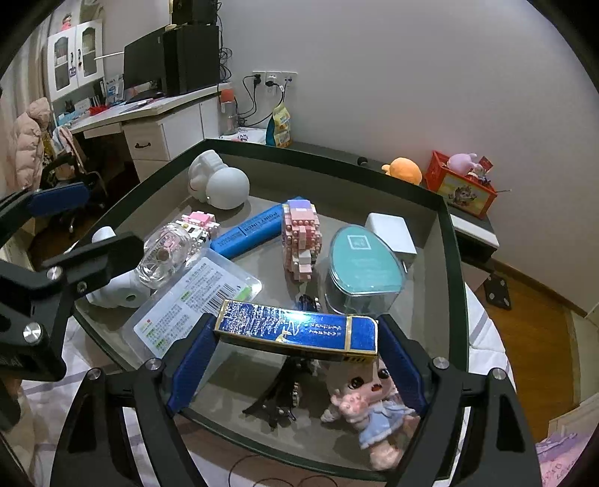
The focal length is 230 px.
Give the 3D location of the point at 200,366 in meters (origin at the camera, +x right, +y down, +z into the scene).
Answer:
(-0.041, 0.047, 0.085)

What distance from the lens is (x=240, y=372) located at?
133 mm

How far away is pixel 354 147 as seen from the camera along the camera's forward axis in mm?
1073

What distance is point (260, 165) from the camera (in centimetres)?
24.3

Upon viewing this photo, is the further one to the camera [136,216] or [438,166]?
[438,166]

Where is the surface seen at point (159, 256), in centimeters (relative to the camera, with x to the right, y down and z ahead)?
(-10.0, 0.0, 14.9)

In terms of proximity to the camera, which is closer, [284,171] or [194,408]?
[194,408]

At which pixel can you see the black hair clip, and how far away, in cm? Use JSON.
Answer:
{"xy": [277, 401], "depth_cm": 11.6}

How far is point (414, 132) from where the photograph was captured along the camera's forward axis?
2.919 feet

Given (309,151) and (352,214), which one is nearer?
(352,214)

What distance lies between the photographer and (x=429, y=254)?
19.6 cm

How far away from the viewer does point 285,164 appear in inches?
9.23

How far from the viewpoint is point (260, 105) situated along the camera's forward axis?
1036 mm

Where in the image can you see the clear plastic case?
(195,296)

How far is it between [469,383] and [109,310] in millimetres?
242

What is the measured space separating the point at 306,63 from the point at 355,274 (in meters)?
1.15

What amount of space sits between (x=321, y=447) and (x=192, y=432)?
0.08 m

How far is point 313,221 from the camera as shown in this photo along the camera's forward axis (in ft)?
0.52

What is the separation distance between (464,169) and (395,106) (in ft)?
1.41

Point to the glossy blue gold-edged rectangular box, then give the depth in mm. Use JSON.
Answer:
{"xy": [296, 332], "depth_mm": 103}
